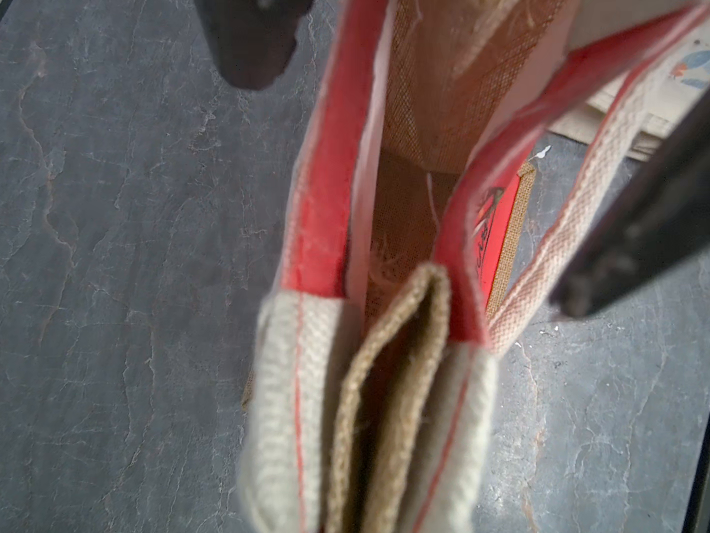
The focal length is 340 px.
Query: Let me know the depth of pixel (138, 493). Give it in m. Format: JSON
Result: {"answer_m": 0.265}
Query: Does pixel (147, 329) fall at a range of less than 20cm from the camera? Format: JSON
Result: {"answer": false}
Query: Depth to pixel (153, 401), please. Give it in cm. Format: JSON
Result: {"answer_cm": 27.7}
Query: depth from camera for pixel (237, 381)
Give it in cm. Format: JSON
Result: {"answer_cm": 27.5}
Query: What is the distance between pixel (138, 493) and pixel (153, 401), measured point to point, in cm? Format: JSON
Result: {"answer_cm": 6.5}
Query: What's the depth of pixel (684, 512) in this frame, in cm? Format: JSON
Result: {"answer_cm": 23.8}
